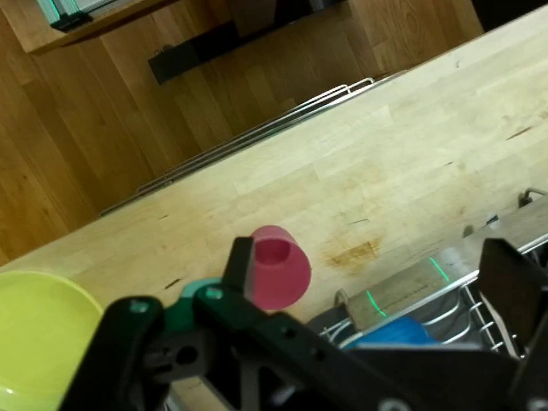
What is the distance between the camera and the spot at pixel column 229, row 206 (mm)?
roughly 483 mm

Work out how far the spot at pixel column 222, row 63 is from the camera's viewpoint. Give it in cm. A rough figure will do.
roughly 131 cm

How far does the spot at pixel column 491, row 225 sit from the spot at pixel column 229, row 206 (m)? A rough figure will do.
roughly 0.29 m

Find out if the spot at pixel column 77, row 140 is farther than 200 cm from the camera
no

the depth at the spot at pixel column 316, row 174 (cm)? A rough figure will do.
roughly 48 cm

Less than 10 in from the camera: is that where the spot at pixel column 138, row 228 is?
no

